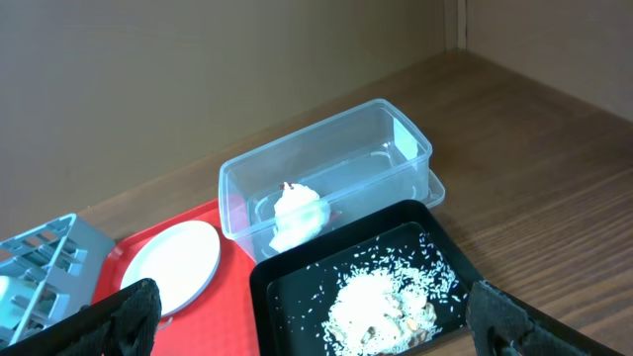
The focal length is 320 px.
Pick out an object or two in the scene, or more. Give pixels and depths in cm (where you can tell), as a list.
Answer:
- rack (40,267)
- plate (169,262): 56.9 cm
- clear tub (397,129)
- black tray (296,287): 45.8 cm

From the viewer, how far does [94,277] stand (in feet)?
1.870

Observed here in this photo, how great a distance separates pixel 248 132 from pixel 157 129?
0.211 metres

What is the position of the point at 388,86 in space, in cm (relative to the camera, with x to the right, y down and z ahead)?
(18.3, -22.1, 78.4)

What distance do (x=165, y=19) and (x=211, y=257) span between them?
46.6 cm

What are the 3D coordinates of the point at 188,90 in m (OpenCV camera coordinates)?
(-0.278, -0.192, 0.713)

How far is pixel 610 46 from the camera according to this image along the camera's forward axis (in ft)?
1.604

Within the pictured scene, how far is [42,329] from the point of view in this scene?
0.460 meters

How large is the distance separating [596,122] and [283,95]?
1.986 feet

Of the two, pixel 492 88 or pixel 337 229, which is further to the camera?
pixel 492 88

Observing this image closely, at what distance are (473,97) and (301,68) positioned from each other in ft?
1.251

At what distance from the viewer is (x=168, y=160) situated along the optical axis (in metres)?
0.800

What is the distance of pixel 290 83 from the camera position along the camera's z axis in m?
0.768

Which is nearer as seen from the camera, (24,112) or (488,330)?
(488,330)

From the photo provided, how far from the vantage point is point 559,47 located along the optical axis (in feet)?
1.859

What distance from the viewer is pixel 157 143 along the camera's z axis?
0.766 meters

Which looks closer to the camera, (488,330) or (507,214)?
(488,330)

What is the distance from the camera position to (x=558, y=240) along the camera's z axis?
15.61 inches
